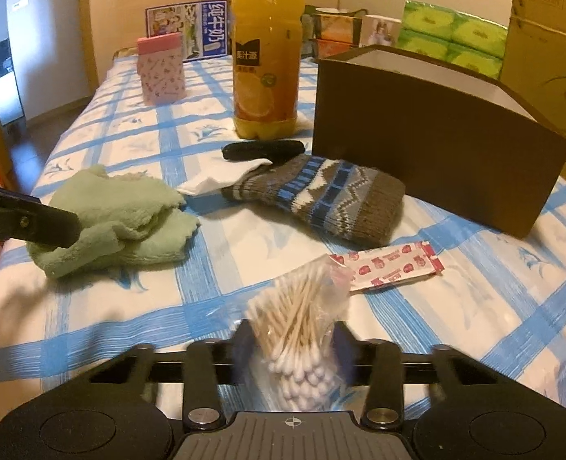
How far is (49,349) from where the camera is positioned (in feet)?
0.48

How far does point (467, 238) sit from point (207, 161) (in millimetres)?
275

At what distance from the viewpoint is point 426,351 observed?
0.516ft

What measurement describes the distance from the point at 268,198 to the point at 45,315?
19.6 cm

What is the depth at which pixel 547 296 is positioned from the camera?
180 mm

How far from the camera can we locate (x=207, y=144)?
0.36 metres

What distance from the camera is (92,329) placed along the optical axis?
161 millimetres

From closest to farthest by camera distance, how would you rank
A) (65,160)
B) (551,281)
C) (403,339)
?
(403,339)
(551,281)
(65,160)

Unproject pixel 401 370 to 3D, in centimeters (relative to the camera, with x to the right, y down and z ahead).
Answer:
(3.5, 4.1, 7.9)

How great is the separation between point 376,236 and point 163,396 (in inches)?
6.81

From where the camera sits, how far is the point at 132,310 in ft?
0.58

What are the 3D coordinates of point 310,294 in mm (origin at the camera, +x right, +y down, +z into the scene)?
(15, 35, 161)

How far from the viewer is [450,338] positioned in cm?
16.3

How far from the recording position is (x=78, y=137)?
1.343 feet

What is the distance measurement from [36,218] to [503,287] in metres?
0.31

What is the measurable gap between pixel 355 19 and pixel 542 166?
0.76 m

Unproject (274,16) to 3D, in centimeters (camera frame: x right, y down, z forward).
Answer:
(-1.2, -24.2, 28.4)

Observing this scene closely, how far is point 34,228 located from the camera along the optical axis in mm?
112

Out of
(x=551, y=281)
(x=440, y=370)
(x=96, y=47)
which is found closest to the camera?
(x=440, y=370)

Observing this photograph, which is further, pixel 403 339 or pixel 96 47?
pixel 96 47

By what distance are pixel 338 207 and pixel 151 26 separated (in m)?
0.97

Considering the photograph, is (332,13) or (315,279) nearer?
(315,279)

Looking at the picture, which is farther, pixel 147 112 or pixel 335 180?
pixel 147 112
